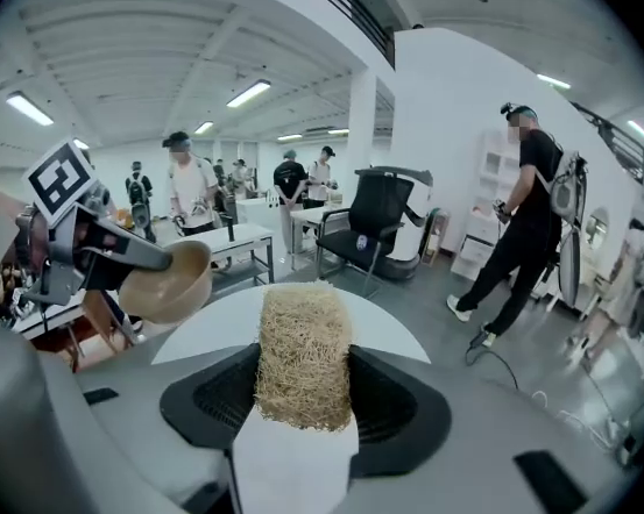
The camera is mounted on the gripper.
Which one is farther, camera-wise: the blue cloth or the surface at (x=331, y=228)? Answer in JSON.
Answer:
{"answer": null}
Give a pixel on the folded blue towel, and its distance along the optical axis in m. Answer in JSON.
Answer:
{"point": null, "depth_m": null}
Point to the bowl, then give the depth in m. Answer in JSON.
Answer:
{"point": [169, 282], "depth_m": 0.17}
